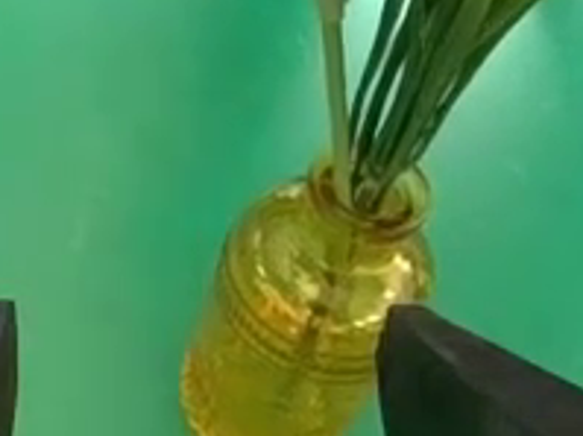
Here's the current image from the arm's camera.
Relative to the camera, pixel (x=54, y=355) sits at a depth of 0.350 m.
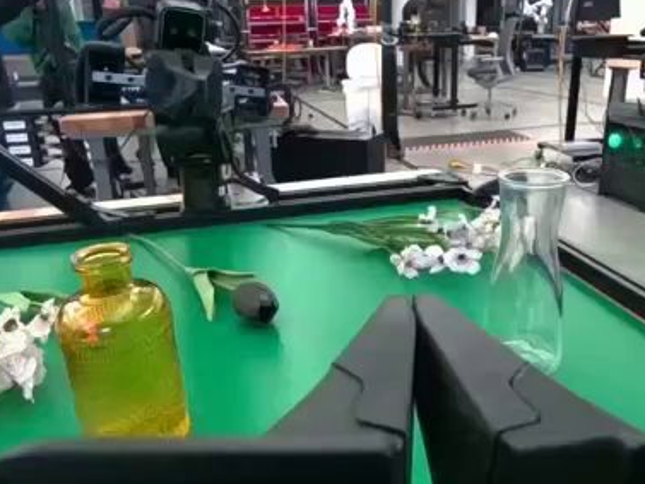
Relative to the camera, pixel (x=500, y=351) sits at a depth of 0.079 m.
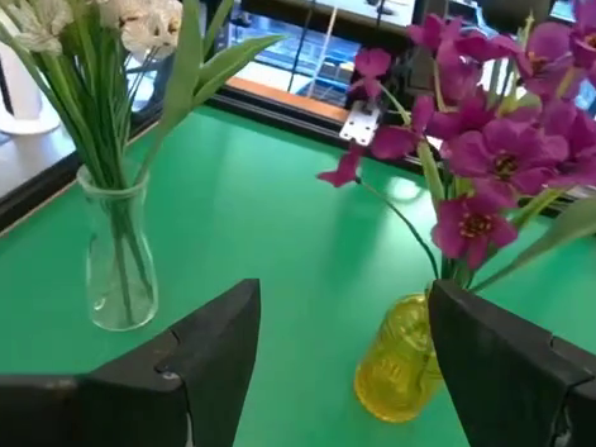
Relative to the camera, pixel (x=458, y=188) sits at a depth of 0.170 m.
